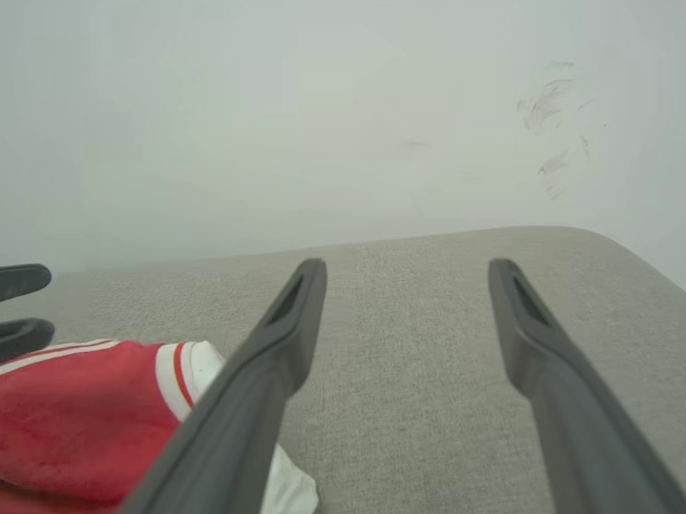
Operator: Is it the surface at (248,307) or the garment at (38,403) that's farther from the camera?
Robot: surface at (248,307)
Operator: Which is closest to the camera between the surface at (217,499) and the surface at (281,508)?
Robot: surface at (217,499)
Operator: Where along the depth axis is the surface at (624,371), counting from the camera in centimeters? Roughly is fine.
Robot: 25
